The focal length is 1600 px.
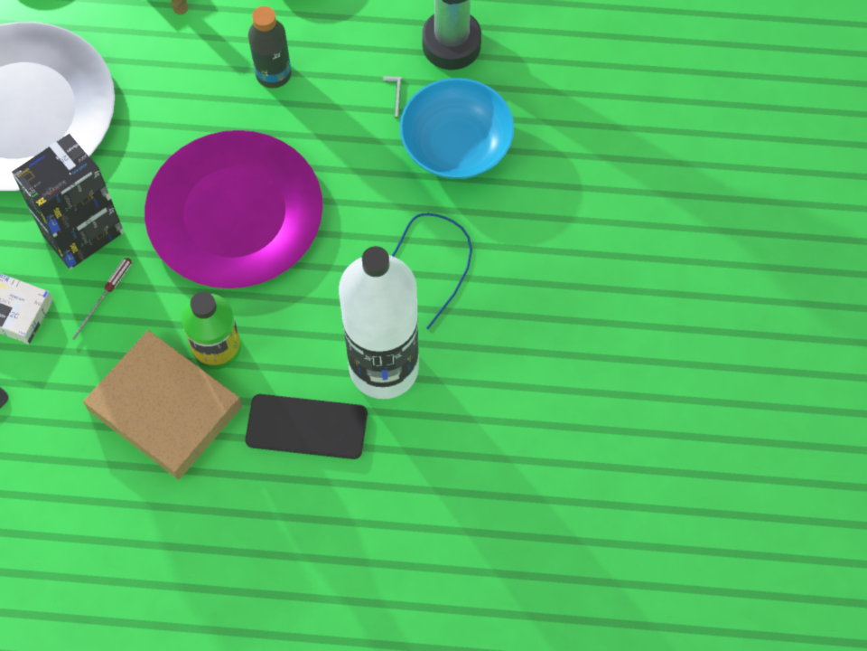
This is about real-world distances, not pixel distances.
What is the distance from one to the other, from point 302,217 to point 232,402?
0.279 m

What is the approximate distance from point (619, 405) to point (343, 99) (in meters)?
0.568

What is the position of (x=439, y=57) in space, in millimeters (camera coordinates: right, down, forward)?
(8, -363, 2175)

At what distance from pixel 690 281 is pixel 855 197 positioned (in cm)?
25.7

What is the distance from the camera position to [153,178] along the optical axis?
83.35 inches

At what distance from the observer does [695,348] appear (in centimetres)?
203.6

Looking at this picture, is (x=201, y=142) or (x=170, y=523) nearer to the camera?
(x=170, y=523)

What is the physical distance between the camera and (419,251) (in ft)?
6.860

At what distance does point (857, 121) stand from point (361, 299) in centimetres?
79.9

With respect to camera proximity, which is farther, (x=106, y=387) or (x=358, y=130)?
(x=358, y=130)

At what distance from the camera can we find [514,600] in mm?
1906

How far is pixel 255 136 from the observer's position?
214.3 centimetres

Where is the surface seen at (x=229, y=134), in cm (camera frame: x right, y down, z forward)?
(-27.2, -25.5, 214.4)

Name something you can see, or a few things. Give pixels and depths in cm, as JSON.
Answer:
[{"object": "plate", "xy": [233, 209], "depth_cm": 211.2}, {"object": "bowl", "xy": [456, 128], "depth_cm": 216.0}]

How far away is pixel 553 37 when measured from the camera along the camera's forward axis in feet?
7.292

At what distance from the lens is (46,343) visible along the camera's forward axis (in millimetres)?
2040

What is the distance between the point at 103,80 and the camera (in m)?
2.176
